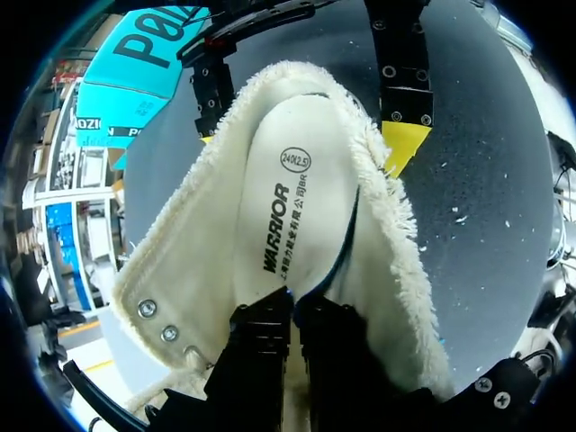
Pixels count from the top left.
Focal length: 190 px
Work out which of the surface at (148, 163) and the surface at (368, 67) is closer to the camera. -> The surface at (368, 67)
what depth is the surface at (430, 273) at -> About 85 mm
depth of the surface at (262, 218) -> About 92 mm
